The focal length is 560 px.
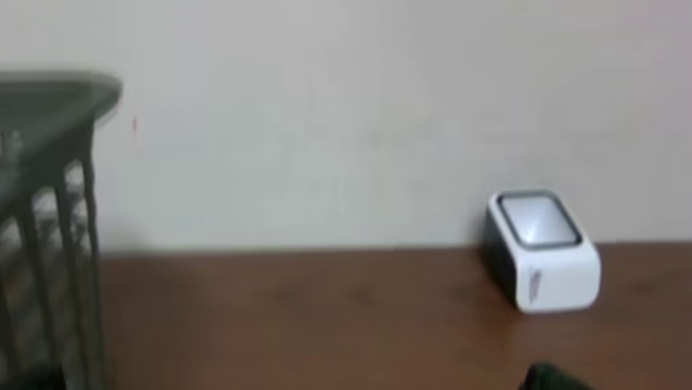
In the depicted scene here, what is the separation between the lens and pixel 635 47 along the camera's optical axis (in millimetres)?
642

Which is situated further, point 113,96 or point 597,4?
point 597,4

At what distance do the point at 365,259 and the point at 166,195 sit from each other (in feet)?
0.837

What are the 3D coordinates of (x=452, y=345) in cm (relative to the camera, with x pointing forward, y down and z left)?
(54.7, 14.3, -9.9)

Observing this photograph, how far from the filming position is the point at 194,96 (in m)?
0.623

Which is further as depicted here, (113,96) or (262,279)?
(262,279)

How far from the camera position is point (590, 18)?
62.5cm

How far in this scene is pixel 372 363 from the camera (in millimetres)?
523

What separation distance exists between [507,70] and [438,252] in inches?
8.97

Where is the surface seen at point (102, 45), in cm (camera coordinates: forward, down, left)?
(59.2, -16.4, 26.8)

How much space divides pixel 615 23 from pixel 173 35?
475 mm

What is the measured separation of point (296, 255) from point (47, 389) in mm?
611

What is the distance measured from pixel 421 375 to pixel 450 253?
222 millimetres

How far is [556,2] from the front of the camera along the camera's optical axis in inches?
24.24

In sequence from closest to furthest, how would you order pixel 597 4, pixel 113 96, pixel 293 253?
1. pixel 113 96
2. pixel 597 4
3. pixel 293 253

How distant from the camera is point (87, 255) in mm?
338

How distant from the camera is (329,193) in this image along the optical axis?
26.85 inches

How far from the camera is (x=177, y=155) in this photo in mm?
650

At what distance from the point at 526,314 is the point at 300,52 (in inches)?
14.30

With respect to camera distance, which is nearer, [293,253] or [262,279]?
[262,279]

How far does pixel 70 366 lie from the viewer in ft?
1.029

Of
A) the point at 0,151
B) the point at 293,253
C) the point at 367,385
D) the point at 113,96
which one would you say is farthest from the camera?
the point at 293,253

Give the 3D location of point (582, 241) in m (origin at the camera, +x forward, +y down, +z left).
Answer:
(0.600, 0.048, -0.239)
